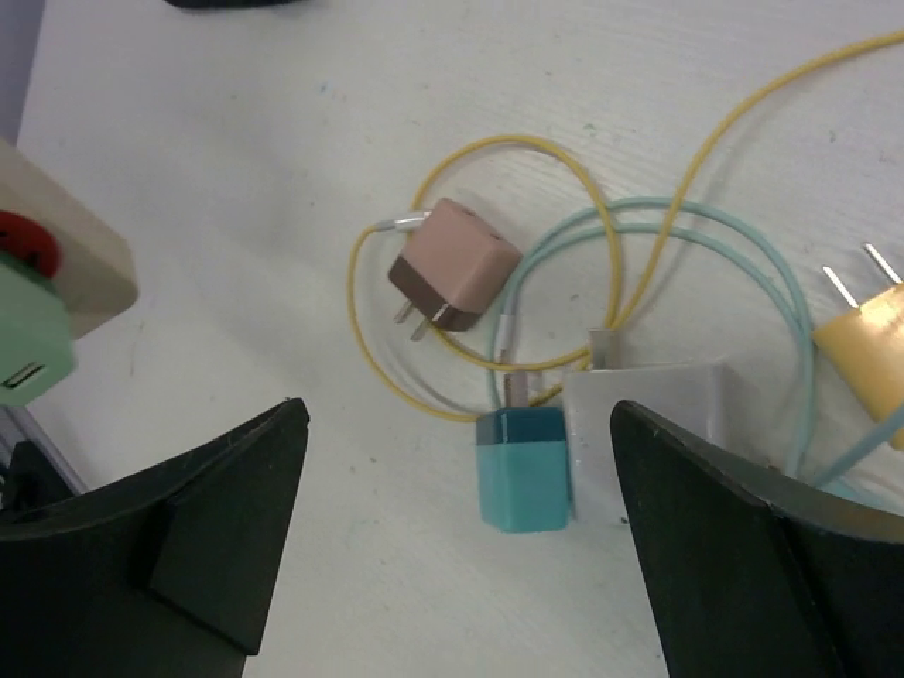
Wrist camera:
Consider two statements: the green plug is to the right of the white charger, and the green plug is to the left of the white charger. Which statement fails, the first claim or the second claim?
the first claim
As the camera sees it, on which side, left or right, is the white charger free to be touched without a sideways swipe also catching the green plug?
right
